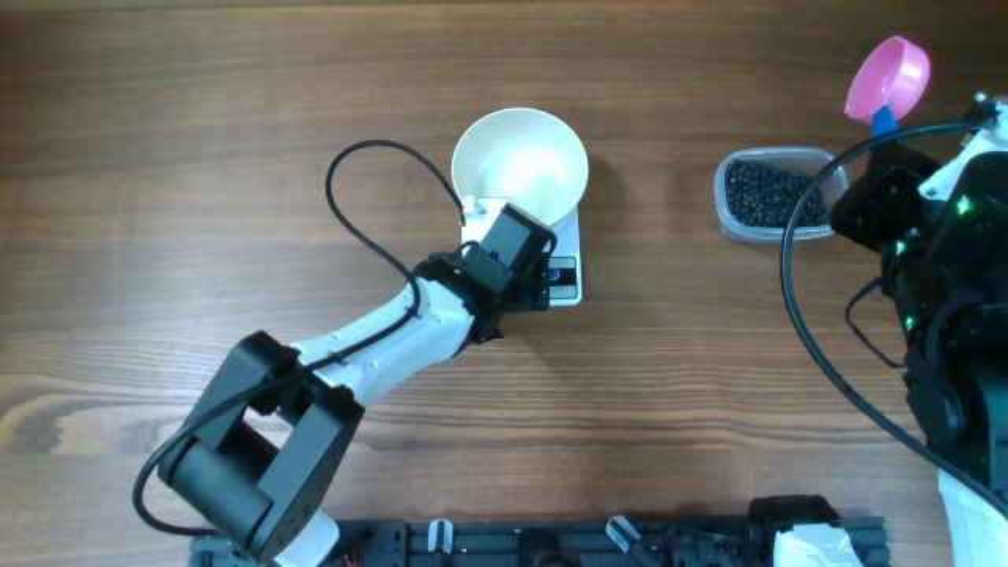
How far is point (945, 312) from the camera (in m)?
0.42
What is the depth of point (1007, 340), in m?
0.40
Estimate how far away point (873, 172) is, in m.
0.48
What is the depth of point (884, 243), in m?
0.48
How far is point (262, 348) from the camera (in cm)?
45.7
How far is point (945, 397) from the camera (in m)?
0.38
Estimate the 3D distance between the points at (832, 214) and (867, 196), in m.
0.03
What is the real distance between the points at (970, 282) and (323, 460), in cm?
38.3
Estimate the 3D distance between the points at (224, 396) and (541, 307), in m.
0.44
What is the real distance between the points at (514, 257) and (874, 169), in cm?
31.0
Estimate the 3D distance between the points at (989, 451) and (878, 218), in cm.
18.9
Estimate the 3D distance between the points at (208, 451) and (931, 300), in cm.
44.7
